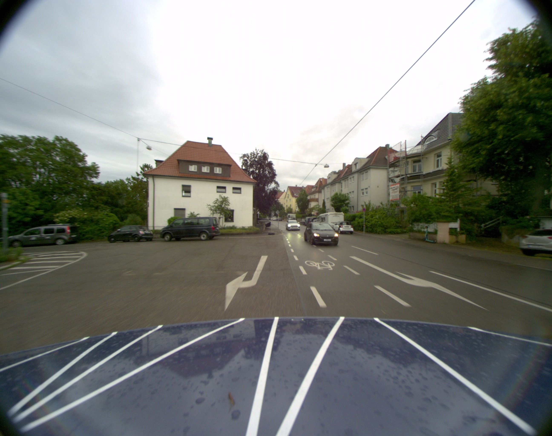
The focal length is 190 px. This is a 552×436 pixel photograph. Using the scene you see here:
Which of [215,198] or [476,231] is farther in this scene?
[215,198]

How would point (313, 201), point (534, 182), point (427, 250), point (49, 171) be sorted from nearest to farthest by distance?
1. point (427, 250)
2. point (534, 182)
3. point (49, 171)
4. point (313, 201)

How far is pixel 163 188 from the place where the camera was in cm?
2196

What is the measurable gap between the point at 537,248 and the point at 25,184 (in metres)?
38.2

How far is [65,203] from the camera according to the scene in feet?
73.9

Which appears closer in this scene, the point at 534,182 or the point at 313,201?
the point at 534,182

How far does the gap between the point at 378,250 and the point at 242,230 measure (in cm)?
1532

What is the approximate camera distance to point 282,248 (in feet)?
37.7

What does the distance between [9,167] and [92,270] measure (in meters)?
22.9

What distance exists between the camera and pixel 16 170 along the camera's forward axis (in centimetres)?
1949

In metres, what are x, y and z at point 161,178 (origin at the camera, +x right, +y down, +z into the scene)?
(-13.05, -4.72, 21.85)

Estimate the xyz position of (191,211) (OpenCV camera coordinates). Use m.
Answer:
(-10.22, -1.09, 23.10)

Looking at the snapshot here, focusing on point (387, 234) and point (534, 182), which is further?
point (387, 234)

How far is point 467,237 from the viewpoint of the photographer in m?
14.3

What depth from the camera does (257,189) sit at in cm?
3019

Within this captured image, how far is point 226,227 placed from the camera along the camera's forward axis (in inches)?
971

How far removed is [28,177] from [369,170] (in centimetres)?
4161

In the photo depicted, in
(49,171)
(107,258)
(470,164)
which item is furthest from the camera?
(49,171)

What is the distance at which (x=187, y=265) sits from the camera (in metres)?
7.25

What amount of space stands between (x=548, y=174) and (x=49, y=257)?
30556mm

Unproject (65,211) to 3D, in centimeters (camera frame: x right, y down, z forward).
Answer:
(-2069, -81, 1899)

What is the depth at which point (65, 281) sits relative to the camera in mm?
5824

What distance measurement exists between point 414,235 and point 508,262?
312 inches
